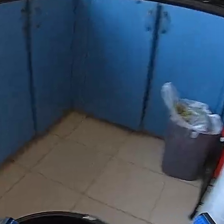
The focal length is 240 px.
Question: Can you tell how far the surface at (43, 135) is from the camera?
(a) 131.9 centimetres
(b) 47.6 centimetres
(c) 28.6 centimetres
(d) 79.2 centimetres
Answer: a

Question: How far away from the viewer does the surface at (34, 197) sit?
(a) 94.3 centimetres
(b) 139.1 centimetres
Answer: a

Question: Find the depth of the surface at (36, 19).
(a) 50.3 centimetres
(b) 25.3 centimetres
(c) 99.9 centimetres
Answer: c

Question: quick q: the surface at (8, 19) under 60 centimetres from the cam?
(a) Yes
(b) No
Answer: b

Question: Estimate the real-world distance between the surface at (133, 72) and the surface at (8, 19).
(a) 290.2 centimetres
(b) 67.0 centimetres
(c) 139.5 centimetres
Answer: b

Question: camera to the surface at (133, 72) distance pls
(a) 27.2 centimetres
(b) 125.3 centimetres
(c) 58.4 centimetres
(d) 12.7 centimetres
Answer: b

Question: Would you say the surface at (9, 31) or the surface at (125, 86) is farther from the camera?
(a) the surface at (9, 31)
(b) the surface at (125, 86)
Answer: b

